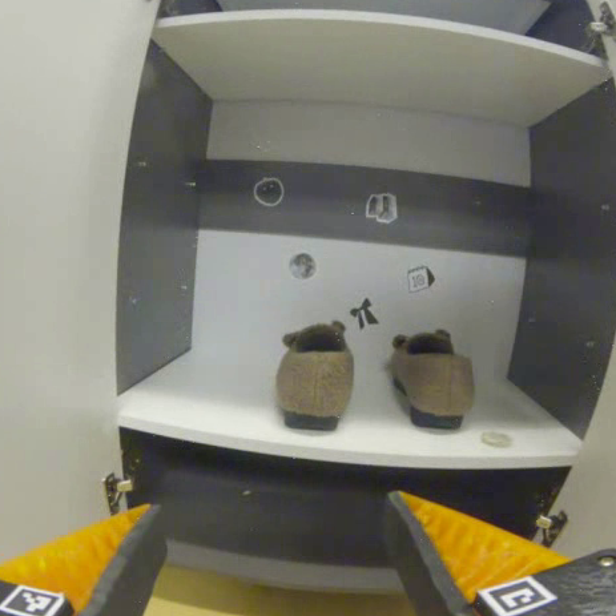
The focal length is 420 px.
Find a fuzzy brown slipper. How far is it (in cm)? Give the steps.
Location: (315, 371)
Endpoints: (277, 373), (352, 377)
Size in pixels = √((352 - 277)² + (377 - 373)²) = 75 px
Physical size ≈ 7.8 cm
Depth = focal length × physical size / size in pixels = 420 × 7.8 / 75 = 43.7 cm
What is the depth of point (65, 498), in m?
0.325
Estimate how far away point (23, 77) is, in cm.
21.8
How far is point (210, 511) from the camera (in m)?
0.541
